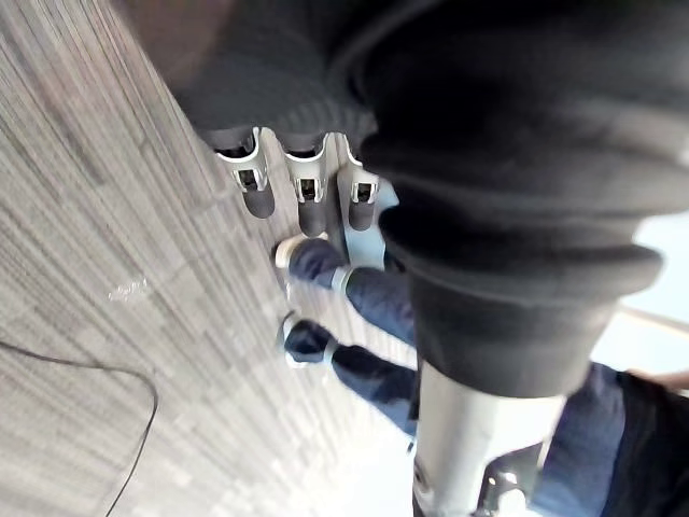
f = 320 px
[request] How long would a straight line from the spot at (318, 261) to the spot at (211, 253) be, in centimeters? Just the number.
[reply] 27.8
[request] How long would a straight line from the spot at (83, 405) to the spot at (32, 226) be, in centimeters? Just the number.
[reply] 37.5
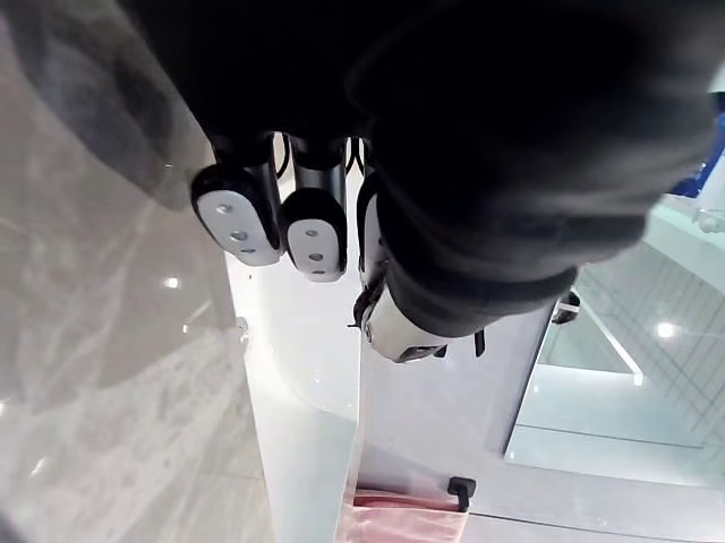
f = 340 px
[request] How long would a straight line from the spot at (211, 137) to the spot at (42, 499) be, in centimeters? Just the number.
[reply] 8.6
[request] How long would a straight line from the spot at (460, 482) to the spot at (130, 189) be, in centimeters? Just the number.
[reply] 87.6
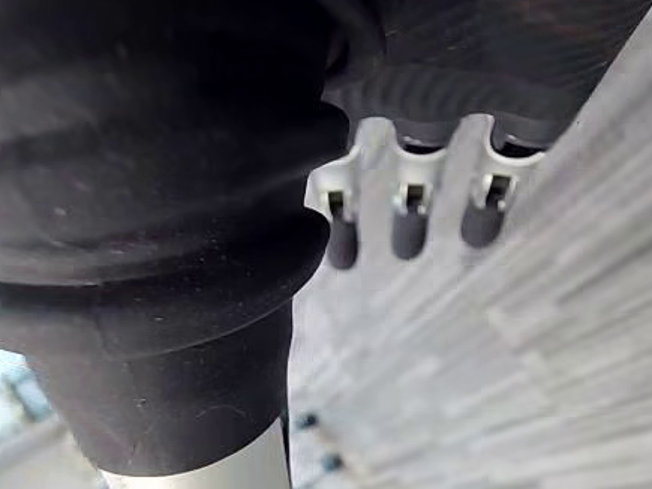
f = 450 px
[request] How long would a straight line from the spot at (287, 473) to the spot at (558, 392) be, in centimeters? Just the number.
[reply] 75.6
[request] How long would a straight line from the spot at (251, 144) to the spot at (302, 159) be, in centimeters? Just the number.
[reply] 1.1
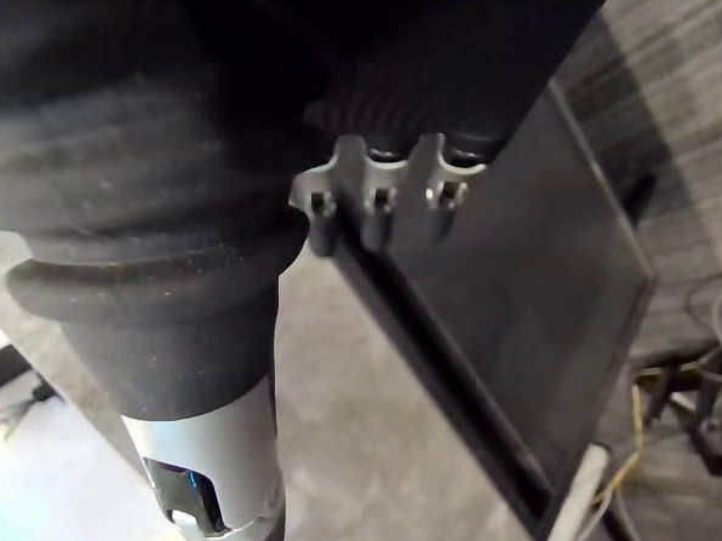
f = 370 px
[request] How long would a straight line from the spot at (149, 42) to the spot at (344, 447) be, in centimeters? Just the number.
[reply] 23.4
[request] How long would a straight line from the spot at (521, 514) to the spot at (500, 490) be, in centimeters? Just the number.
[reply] 3.2
